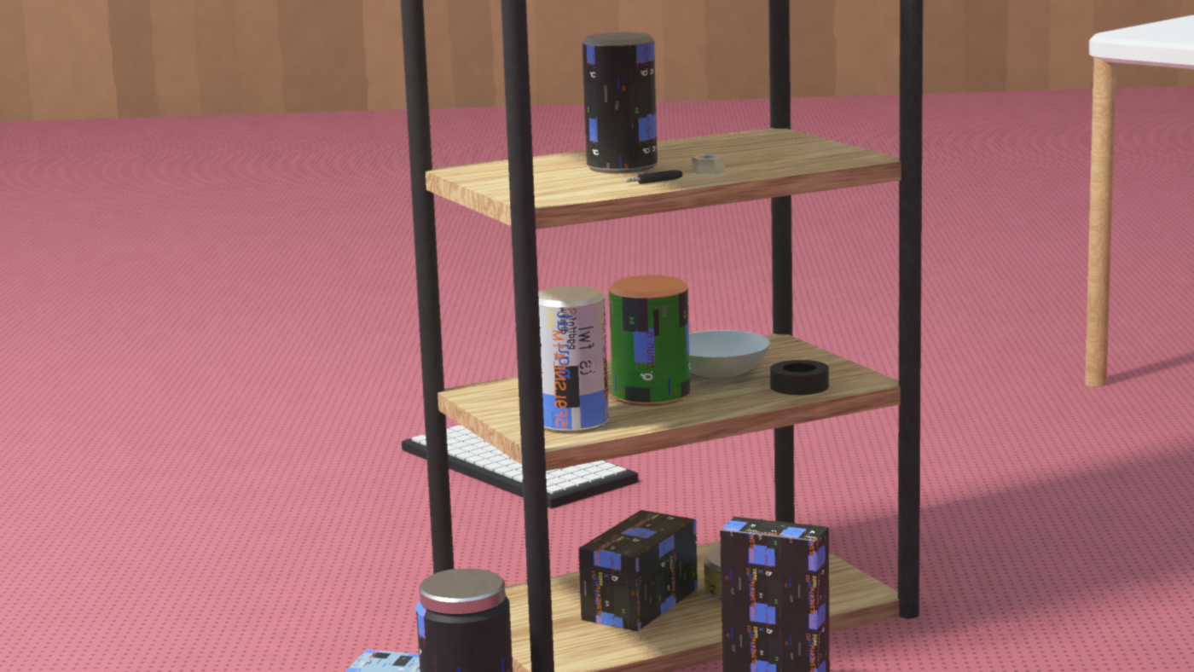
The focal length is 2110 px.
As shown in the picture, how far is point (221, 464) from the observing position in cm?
259.1

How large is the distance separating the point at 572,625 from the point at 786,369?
31.9 centimetres

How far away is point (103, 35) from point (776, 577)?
3835 millimetres

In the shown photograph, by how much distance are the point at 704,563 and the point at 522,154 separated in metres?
0.527

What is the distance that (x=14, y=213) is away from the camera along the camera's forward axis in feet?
13.682

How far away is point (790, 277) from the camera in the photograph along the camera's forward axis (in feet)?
7.158

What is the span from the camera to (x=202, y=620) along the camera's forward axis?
2.109m

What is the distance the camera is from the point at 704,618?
79.73 inches

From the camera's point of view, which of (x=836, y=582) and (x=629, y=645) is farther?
(x=836, y=582)

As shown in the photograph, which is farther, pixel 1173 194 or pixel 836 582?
pixel 1173 194

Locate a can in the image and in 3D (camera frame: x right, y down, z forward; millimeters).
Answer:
(649, 340), at (48, 4, 1944)

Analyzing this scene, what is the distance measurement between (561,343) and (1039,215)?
214.4 centimetres

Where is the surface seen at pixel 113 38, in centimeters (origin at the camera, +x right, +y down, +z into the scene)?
(-121.1, -74.4, 527.6)

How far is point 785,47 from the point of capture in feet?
6.949

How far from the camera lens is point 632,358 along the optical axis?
76.86 inches

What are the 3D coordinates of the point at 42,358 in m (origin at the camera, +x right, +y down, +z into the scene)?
(-0.816, 0.033, 3.101)

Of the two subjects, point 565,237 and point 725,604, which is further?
point 565,237

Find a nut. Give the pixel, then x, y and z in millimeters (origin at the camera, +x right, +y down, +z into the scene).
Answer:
(708, 164), at (101, -156, 1911)

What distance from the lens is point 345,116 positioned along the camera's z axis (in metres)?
5.228
